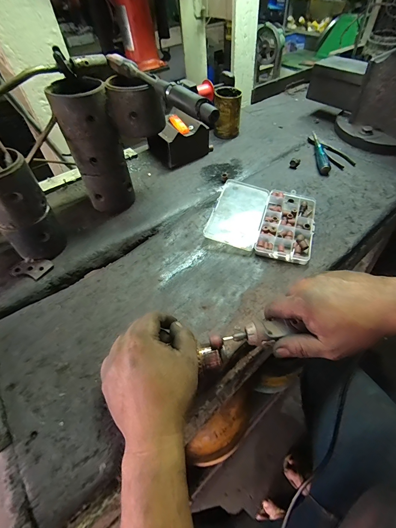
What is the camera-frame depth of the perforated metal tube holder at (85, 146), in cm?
50.0
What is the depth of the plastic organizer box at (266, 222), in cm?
54.0
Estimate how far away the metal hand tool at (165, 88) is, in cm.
40.6
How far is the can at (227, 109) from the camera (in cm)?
75.3
